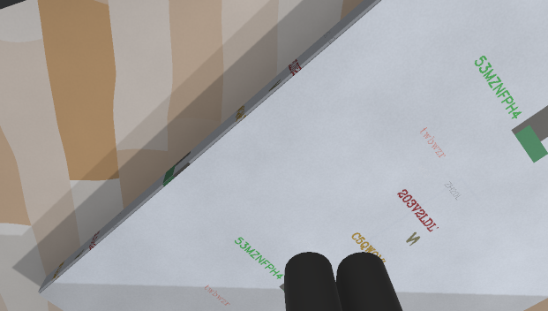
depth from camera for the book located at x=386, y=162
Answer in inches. 7.4 inches
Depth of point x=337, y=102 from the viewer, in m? 0.175 meters
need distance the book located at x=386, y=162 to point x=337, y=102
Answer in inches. 1.3 inches
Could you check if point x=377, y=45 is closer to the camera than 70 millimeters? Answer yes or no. no
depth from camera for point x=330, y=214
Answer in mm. 198 millimeters
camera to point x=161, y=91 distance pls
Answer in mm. 180 millimeters
